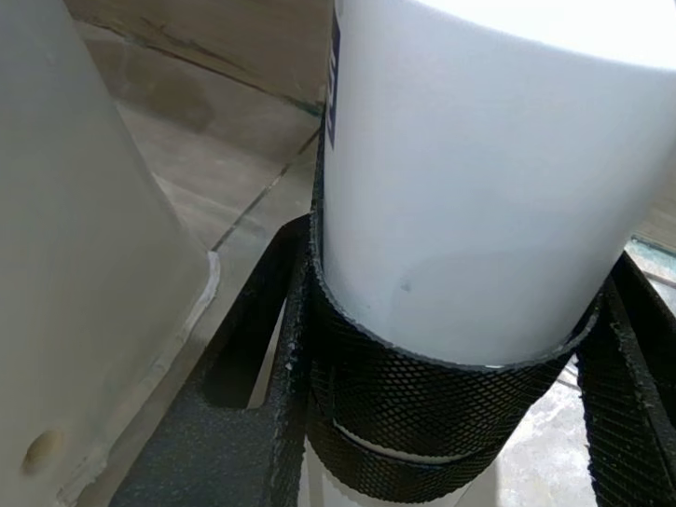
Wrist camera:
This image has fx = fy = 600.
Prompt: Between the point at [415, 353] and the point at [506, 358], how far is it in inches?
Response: 0.5 inches

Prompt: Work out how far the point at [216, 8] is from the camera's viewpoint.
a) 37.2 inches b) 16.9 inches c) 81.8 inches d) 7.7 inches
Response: b

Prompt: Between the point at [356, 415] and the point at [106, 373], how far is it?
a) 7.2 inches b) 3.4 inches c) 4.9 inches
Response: a

